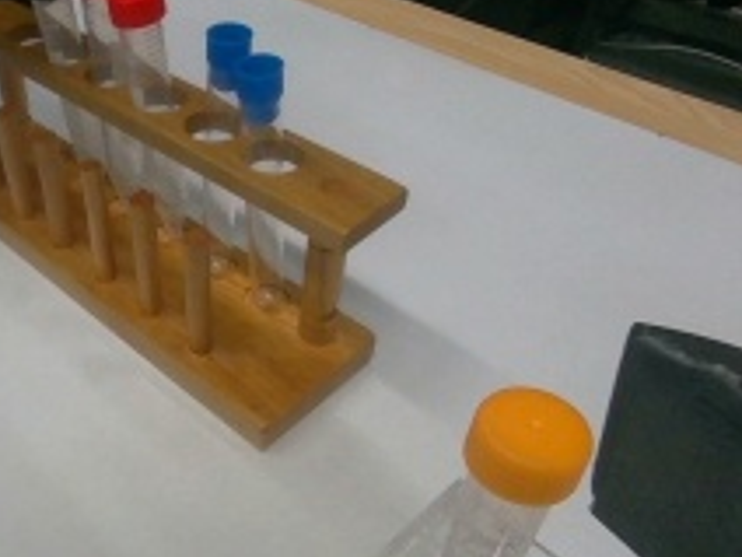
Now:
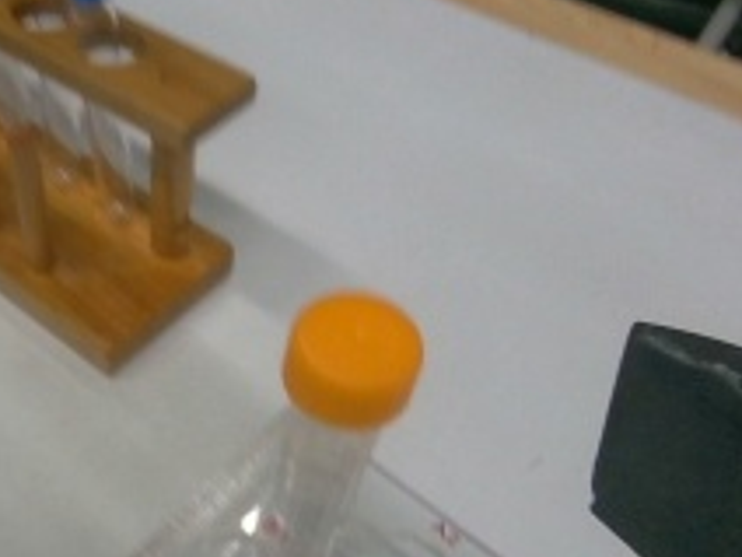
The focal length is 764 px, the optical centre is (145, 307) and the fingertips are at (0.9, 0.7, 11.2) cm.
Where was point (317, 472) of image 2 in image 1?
[488, 543]
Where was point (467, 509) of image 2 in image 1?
out of view
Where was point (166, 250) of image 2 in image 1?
[313, 337]
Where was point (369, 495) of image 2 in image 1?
out of view
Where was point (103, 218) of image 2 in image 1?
[252, 305]
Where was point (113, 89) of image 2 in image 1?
[274, 194]
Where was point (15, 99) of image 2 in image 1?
[175, 197]
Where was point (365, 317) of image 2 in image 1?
[541, 407]
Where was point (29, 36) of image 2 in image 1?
[197, 146]
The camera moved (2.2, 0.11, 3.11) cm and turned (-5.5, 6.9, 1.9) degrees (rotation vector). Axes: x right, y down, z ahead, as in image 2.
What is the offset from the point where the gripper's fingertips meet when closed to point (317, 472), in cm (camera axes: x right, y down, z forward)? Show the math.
Same point in image 1: (488, 543)
Lens distortion: small
With the camera's turn undone = (488, 543) rotated by (5.5, -6.9, -1.9) degrees = (382, 447)
Parallax in x = 382 - 317 = 65 px
Pixels from centre = 382 - 145 = 237 px
Depth = (focal length * move right - pixels from centre * move ahead) / parallax = (764 * 2.2 - 237 * 3.11) / 65 = (1680.8 - 737.07) / 65 = 943.73 / 65 = 14.5 cm
Right of the camera = (x - centre x) * depth / focal length = (317 - 145) * 14.5 / 764 = 3.3 cm
Down from the camera = (y - centre y) * depth / focal length = (472 - 307) * 14.5 / 764 = 3.1 cm
From the fingertips = (right, down, depth) - fingertips = (3.3, 3.1, 14.5) - (0.9, 0.7, 11.2) = (2.4, 2.4, 3.3) cm
Would closing now pinch that exact spot? no
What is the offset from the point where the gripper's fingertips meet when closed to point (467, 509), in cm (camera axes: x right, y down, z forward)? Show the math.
Same point in image 1: out of view, so can't triangulate
Depth by eye ~ 23.1 cm
Right of the camera = (x - centre x) * depth / focal length = (467 - 145) * 23.1 / 764 = 9.7 cm
Down from the camera = (y - centre y) * depth / focal length = (509 - 307) * 23.1 / 764 = 6.1 cm
From the fingertips = (right, down, depth) - fingertips = (9.7, 6.1, 23.1) - (0.9, 0.7, 11.2) = (8.8, 5.4, 11.9) cm
Would closing now pinch that exact spot? no
